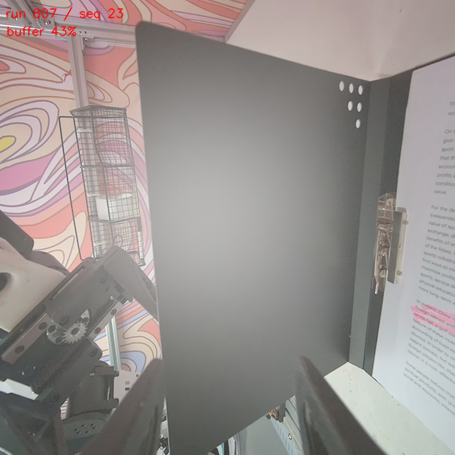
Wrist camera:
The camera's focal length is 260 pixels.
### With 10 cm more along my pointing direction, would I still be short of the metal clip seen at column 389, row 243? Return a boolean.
True

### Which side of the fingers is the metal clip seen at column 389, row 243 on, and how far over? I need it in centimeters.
17.0 to the right

